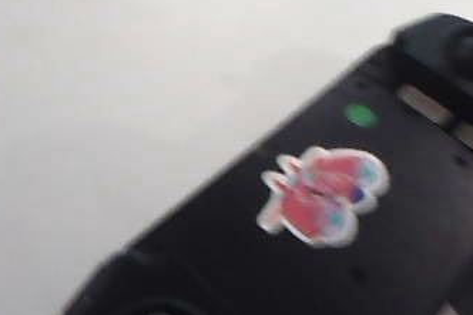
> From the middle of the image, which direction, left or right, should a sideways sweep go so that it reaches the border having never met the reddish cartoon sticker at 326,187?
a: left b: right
a
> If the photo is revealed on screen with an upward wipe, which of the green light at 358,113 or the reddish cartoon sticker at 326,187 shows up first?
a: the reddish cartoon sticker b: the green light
a
